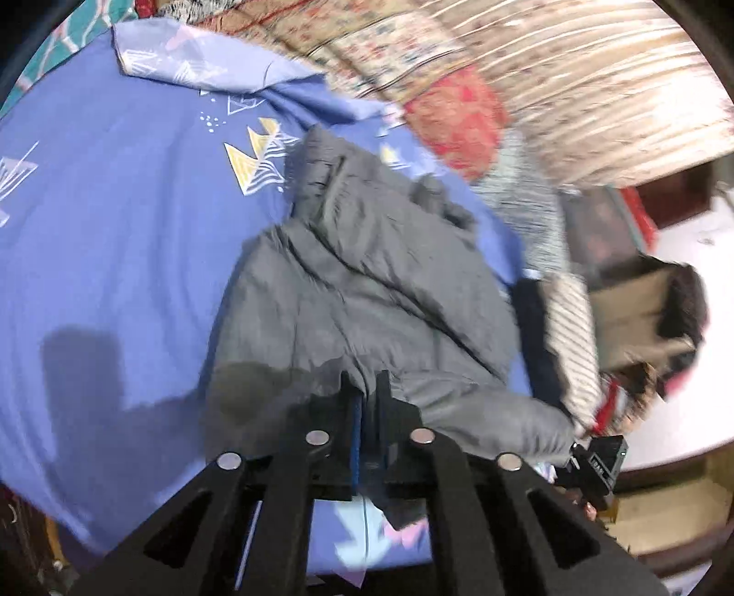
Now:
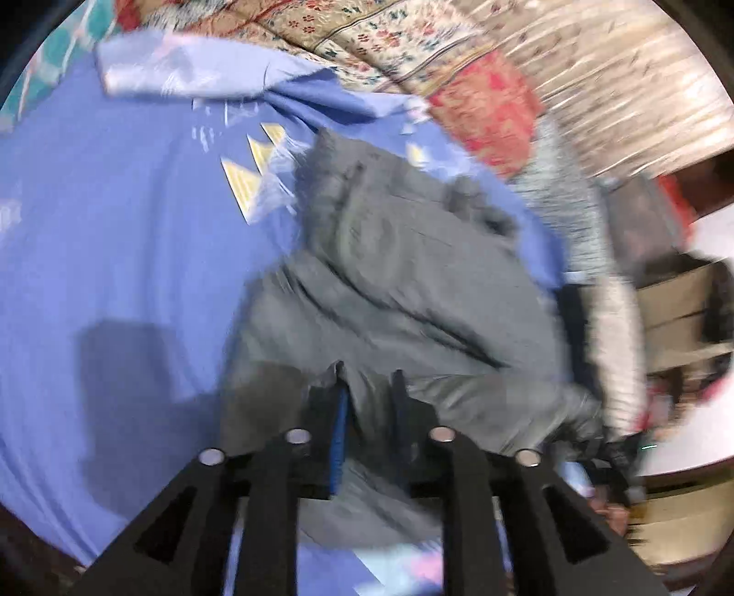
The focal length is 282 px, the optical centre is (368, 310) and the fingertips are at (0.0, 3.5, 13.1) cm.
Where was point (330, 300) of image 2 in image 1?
[313, 260]
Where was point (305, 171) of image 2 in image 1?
[294, 160]
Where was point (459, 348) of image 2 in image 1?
[420, 317]
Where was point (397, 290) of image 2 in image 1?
[370, 260]
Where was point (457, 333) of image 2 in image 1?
[421, 303]
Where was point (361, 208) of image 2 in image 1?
[342, 191]
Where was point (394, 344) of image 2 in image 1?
[365, 305]
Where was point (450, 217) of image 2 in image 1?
[416, 208]
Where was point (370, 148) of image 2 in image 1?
[350, 145]
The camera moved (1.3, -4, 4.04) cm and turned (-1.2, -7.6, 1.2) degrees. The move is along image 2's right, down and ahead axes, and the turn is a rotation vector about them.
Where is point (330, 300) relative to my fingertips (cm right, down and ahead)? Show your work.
In image 1: (313, 260)
Lens distortion: small
Without the rotation = (313, 260) rotated by (1.2, 7.6, -1.2) degrees = (350, 256)
Disparity in y = 256 - 300 = -44 px
Pixels from centre = 256 - 310 = -54 px
Depth = (focal length * move down - pixels from centre * move ahead) / disparity = (282 * (-4) - (-54) * 4.04) / (-44) = (-1128 - (-218.16)) / (-44) = -909.84 / (-44) = 20.7 cm
Right of the camera = (x - centre x) * depth / focal length = (330 - 368) * 20.7 / 282 = -2.8 cm
Down from the camera = (y - centre y) * depth / focal length = (300 - 310) * 20.7 / 282 = -0.7 cm
From the fingertips = (right, down, depth) - fingertips = (-2.8, -0.7, 20.7) - (0.0, 3.5, 13.1) = (-2.8, -4.2, 7.6) cm
If I closed now, would that point be between the fingertips? no
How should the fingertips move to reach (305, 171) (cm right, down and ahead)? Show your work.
In image 1: (294, 160)
Lens distortion: too large to triangulate
Depth by eye: about 25.9 cm
Right of the camera: about -6.5 cm
Down from the camera: about -14.3 cm
From the fingertips = (right, down, depth) - fingertips = (-6.5, -14.3, 25.9) - (0.0, 3.5, 13.1) = (-6.5, -17.8, 12.8) cm
If I closed now, would that point be between the fingertips? no
